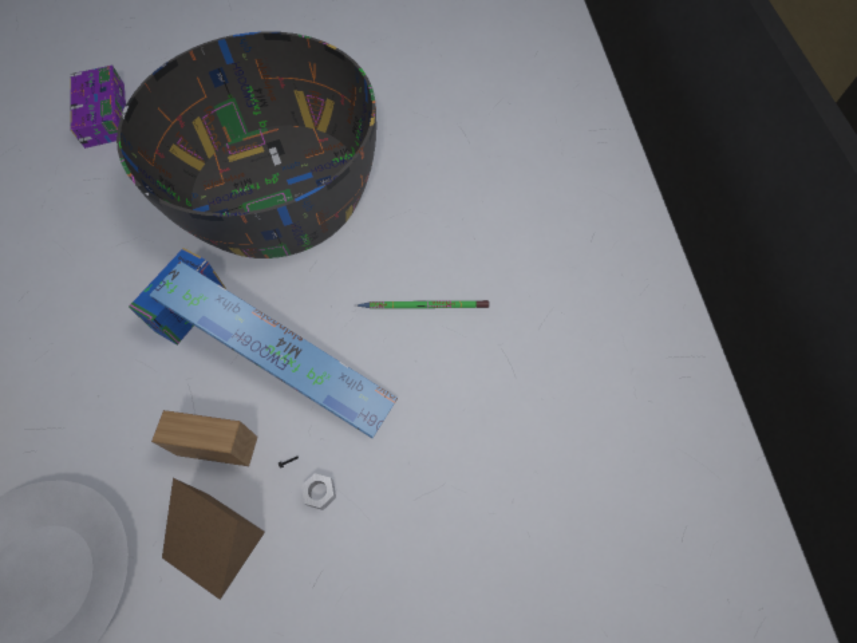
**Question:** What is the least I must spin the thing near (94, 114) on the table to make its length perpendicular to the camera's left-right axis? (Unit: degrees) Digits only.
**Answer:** 15

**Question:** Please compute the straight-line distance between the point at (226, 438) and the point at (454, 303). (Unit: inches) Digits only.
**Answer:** 10

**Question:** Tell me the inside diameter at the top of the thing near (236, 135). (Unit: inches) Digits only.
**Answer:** 10

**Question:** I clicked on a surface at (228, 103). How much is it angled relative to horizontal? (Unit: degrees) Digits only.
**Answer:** 72

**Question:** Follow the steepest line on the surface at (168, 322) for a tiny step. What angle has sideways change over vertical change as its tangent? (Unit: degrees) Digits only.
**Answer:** 0

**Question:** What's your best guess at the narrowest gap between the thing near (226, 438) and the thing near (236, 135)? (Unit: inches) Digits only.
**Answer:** 7

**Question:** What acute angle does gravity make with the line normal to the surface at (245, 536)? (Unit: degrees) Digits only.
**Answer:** 90

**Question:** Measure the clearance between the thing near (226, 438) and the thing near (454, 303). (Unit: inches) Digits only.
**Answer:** 6

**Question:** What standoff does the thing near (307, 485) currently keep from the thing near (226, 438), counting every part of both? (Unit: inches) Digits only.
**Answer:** 2

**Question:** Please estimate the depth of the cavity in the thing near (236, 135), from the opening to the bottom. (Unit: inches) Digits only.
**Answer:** 4

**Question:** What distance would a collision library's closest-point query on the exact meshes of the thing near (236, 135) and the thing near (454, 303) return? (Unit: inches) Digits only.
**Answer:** 3

